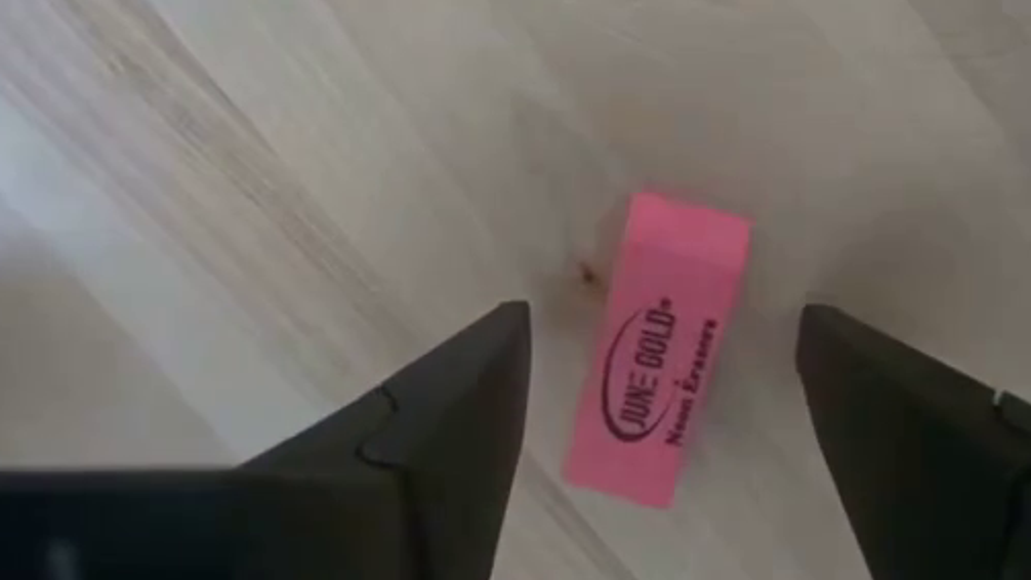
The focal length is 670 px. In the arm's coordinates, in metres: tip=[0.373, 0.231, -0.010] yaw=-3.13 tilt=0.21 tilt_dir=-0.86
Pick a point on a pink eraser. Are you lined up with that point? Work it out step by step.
Pink eraser: at (683, 249)
Going straight down, the gripper lands at: (670, 329)
Offset right in the image ~ 0.001 m
Offset up in the image ~ 0.015 m
Image right, in the arm's axes = (cos(yaw), sin(yaw)) = (cos(-3.13), sin(-3.13)) = (-1.000, -0.012)
Image up, in the arm's axes = (-sin(yaw), cos(yaw)) = (0.012, -1.000)
Move = offset right * image right + offset up * image up = 0.001 * (-1.000, -0.012) + 0.015 * (0.012, -1.000) = (-0.001, -0.015) m
Goal = tip + move = (0.373, 0.231) + (-0.001, -0.015) = (0.372, 0.216) m
Length of the move = sqrt((-0.001)**2 + (-0.015)**2) = 0.015 m
Lined up (within 0.02 m)? 0.015 < 0.02, so yes
